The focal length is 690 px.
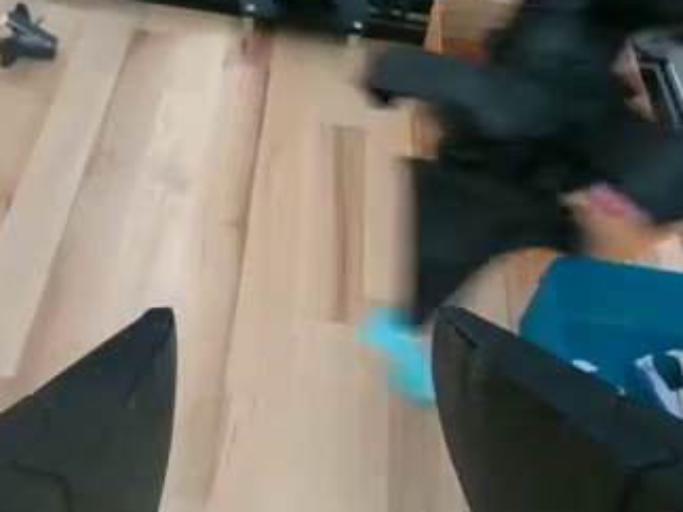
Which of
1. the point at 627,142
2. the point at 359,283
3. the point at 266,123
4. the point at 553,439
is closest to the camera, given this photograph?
the point at 553,439

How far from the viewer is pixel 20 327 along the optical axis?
1.471 feet

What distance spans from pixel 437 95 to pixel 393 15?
19.08 inches

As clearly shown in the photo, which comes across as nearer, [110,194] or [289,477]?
[289,477]

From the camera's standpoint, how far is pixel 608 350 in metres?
0.545

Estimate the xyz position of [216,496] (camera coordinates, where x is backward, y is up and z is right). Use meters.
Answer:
(-0.422, -0.148, -0.078)

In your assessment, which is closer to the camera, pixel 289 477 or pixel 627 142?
pixel 627 142

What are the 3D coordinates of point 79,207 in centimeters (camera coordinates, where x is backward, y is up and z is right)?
(-51.3, 3.8, -20.6)

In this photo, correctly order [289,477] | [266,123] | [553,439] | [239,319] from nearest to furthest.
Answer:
[553,439] → [289,477] → [239,319] → [266,123]

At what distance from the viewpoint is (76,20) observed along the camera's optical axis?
629 mm

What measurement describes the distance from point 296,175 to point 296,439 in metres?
0.225

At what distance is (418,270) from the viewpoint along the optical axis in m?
0.329

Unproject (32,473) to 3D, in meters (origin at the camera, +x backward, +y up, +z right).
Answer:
(-0.055, -0.018, -0.026)

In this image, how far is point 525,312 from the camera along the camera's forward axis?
538mm

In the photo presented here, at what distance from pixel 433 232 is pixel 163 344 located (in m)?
0.247

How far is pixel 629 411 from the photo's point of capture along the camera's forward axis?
7.6 centimetres

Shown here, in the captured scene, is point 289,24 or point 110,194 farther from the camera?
point 289,24

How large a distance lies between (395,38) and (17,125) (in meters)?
0.385

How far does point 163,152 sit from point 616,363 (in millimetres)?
389

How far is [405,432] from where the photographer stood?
47.5cm

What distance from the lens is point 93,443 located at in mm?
62

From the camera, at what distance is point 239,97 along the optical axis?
2.017 ft
